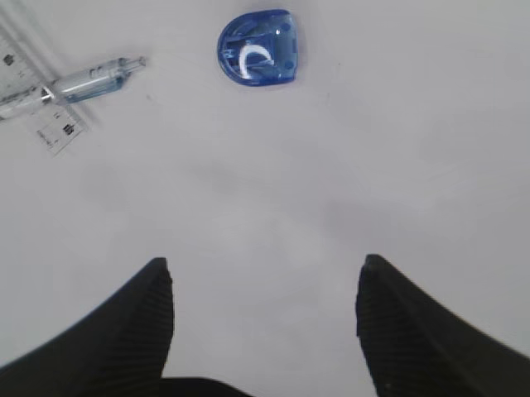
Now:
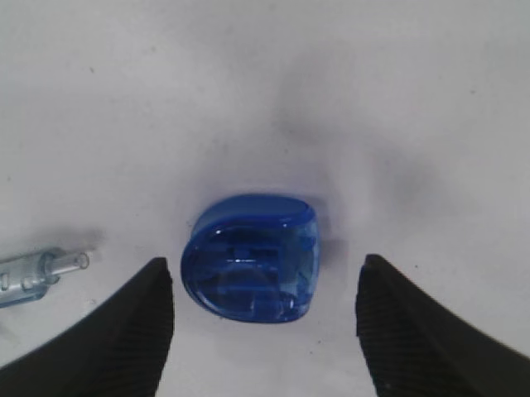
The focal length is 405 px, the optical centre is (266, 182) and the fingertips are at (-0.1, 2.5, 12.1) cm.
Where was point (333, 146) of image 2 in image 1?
out of view
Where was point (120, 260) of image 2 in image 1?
[170, 65]
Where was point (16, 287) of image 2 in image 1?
[105, 75]
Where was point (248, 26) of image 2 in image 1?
out of view
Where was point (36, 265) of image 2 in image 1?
[117, 62]
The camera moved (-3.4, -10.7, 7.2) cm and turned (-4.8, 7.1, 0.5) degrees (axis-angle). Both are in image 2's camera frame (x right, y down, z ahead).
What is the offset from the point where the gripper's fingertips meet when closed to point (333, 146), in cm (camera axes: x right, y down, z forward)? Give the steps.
Match in image 1: out of view, so can't triangulate
Depth by eye ≈ 12.2 cm
Right of the camera = (x − centre x) × depth / focal length = (333 − 266) × 12.2 / 405 = 2.0 cm
Down from the camera = (y − centre y) × depth / focal length = (146 − 182) × 12.2 / 405 = -1.1 cm
From the fingertips = (right, down, depth) − fingertips = (2.0, -1.1, 12.2) − (-0.1, 2.5, 12.1) = (2.1, -3.6, 0.1) cm
Would the fingertips close on that exact spot? no
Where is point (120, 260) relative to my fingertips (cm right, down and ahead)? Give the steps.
Match in image 1: (170, 65)
Lens distortion: small
Corrected for the turn = (170, 65) rotated by (4.8, -7.1, -0.5) degrees = (110, 23)
Parallax in y = 23 − 260 = -237 px
Pixels from centre = 23 − 182 = -159 px
Depth = (focal length × move down − pixels from centre × move ahead) / parallax = (405 × (-10.7) − (-159) × 7.2) / (-237) = (-4333.5 − (-1144.8)) / (-237) = -3188.7 / (-237) = 13.5 cm
Right of the camera = (x − centre x) × depth / focal length = (120 − 266) × 13.5 / 405 = -4.9 cm
Down from the camera = (y − centre y) × depth / focal length = (260 − 182) × 13.5 / 405 = 2.6 cm
From the fingertips = (right, down, depth) − fingertips = (-4.9, 2.6, 13.5) − (-0.1, 2.5, 12.1) = (-4.8, 0.1, 1.4) cm
Would the fingertips close on that exact spot? maybe
